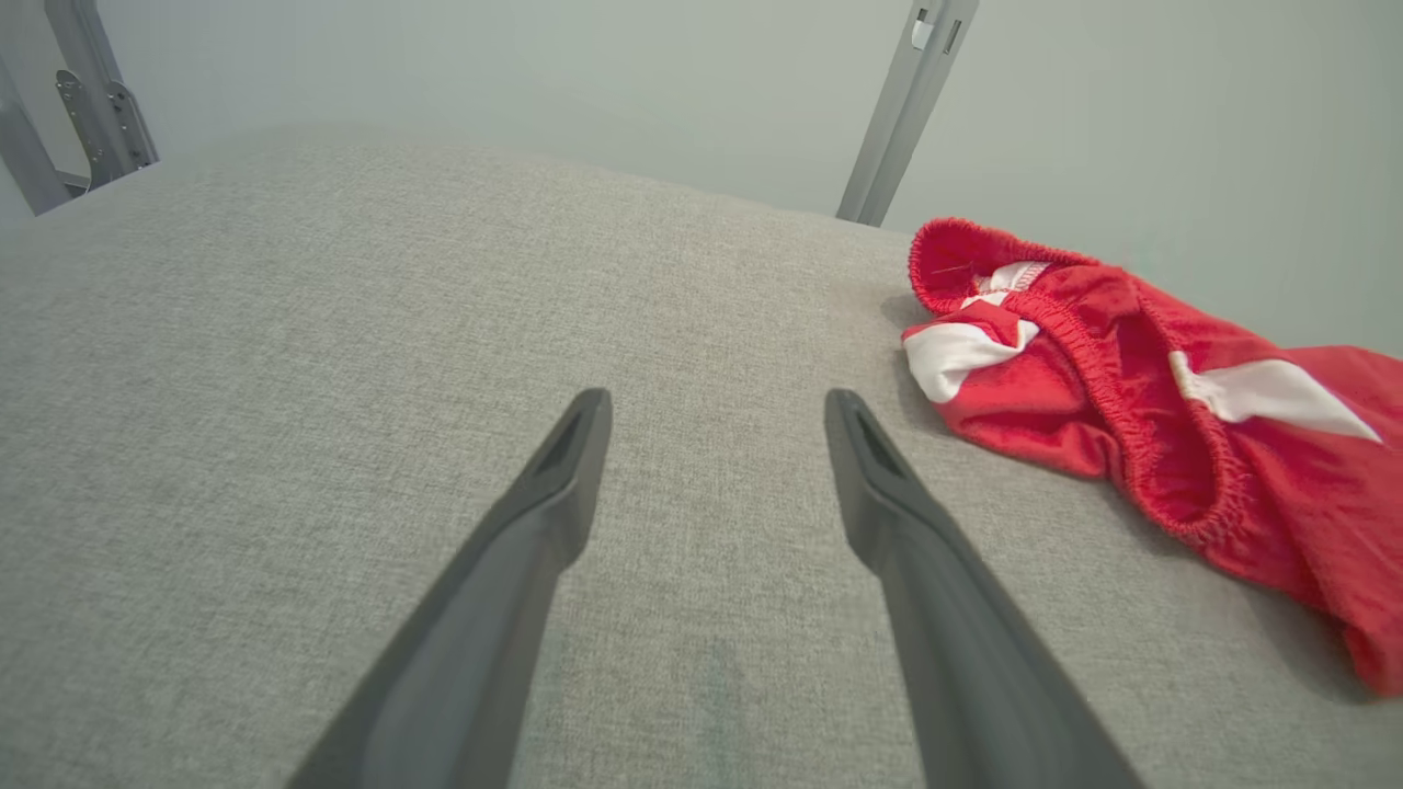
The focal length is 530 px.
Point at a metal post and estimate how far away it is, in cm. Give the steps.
Position in the image: (904, 110)
Opposite edges: (879, 98), (930, 117)
Size in pixels = √((930 - 879)² + (117 - 98)²) = 54 px
Real size ≈ 6.9 cm
Depth = focal length · real size / size in pixels = 530 · 6.9 / 54 = 67.7 cm
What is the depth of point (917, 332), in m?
0.24
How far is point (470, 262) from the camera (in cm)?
26.1
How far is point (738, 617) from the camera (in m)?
0.16
